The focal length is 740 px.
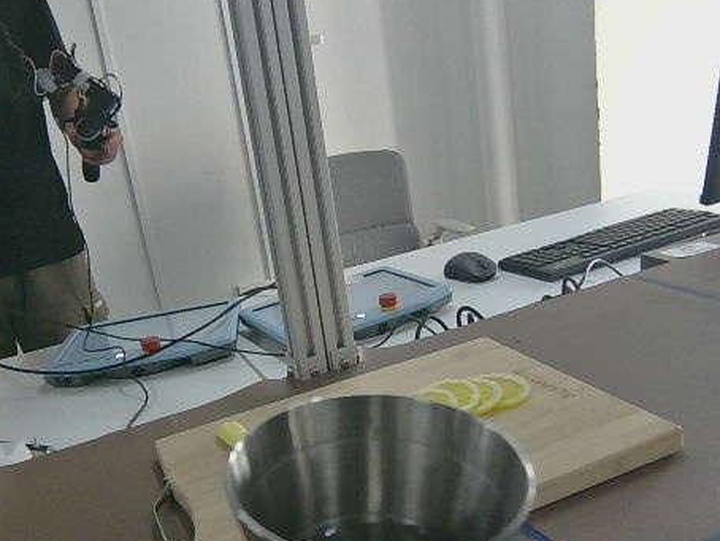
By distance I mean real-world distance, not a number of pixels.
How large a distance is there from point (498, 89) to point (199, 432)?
2187mm

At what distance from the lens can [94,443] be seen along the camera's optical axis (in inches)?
25.06

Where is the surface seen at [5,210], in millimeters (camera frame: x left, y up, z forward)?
(713, 122, 1455)

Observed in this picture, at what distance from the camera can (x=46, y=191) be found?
1.50m

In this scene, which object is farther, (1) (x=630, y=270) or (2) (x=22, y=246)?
(2) (x=22, y=246)

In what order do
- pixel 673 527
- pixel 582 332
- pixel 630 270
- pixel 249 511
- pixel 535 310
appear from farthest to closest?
1. pixel 630 270
2. pixel 535 310
3. pixel 582 332
4. pixel 673 527
5. pixel 249 511

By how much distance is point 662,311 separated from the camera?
2.497 ft

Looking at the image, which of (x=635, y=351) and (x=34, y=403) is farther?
(x=34, y=403)

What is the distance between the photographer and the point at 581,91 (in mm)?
2373

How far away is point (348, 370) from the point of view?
2.282 feet

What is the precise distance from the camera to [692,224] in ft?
4.50

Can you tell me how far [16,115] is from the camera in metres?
1.45

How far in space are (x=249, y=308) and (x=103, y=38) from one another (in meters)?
1.48

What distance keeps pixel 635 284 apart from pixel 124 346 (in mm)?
716

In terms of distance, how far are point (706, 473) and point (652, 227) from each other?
97.1 cm

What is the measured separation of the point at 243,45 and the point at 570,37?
1960mm

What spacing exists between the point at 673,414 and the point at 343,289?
29.6 centimetres

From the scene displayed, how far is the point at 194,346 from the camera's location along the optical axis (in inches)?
42.03

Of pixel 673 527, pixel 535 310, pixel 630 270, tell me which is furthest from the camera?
pixel 630 270

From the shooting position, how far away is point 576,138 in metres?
2.43

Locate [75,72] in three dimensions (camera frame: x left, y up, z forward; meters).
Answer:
(0.444, 0.309, 1.147)

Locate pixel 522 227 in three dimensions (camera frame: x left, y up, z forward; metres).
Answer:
(-0.344, 0.090, 1.597)

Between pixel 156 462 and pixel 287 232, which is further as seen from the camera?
pixel 287 232
